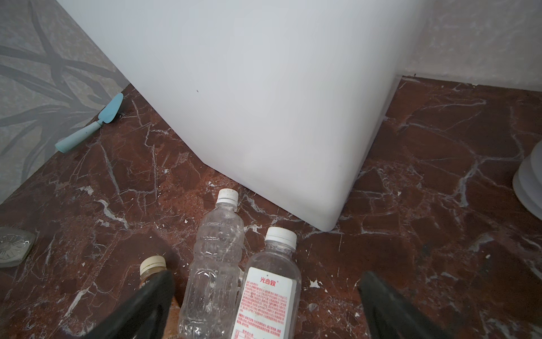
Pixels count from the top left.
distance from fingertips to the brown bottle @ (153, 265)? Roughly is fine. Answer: 24 cm
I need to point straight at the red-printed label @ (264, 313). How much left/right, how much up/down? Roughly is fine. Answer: 0 cm right and 12 cm down
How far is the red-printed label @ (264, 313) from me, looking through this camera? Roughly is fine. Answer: 19 cm
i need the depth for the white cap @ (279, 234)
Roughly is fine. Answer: 23 cm
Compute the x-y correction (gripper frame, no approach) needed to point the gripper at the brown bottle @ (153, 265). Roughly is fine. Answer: 15 cm left and 14 cm down
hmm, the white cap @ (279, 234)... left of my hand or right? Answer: right
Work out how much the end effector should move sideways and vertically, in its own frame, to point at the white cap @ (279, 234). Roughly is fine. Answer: 2 cm right and 8 cm down
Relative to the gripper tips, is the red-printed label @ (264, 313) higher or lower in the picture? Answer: lower
